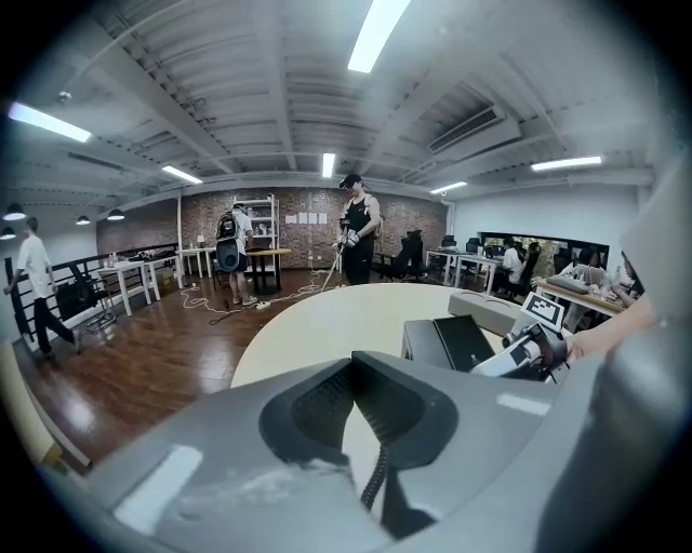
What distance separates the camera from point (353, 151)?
320.7cm

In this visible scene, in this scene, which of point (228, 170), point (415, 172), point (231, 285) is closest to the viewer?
point (231, 285)

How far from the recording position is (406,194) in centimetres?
460.6

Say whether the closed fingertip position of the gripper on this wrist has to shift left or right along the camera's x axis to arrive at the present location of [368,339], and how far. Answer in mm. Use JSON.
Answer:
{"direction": "right", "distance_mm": 41}

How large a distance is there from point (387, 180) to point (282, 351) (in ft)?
15.45

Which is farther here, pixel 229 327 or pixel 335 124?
pixel 335 124

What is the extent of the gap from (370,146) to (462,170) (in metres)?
2.42

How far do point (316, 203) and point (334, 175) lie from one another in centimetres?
93.7

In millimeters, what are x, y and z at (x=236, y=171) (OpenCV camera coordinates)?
(-2846, -2540, 3267)

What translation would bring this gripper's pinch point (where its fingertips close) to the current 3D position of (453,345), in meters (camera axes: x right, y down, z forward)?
(0.140, 0.052, 0.084)

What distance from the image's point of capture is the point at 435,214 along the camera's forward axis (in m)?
5.01

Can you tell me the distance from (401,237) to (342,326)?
4.94m

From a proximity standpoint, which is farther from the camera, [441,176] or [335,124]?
[441,176]

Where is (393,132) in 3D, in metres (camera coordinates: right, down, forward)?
(0.706, -2.197, 2.063)

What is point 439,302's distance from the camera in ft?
1.96

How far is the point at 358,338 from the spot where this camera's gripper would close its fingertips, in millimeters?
302

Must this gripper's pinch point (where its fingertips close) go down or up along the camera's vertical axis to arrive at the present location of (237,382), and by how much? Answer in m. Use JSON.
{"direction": "down", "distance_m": 0.145}

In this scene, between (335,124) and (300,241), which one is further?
(300,241)

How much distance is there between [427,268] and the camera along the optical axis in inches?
112.44

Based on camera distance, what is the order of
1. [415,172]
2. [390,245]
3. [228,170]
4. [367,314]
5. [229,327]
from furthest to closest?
[390,245] > [415,172] > [228,170] > [229,327] > [367,314]

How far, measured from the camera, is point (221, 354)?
1.14 meters

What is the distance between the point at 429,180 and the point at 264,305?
17.215ft

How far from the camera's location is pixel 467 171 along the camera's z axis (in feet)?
10.50

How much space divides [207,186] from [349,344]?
547.1cm

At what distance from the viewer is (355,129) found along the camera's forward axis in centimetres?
234.7

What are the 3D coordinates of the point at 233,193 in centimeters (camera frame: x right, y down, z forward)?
(-315.0, -211.0, 365.8)

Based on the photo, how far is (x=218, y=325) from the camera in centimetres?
156.5
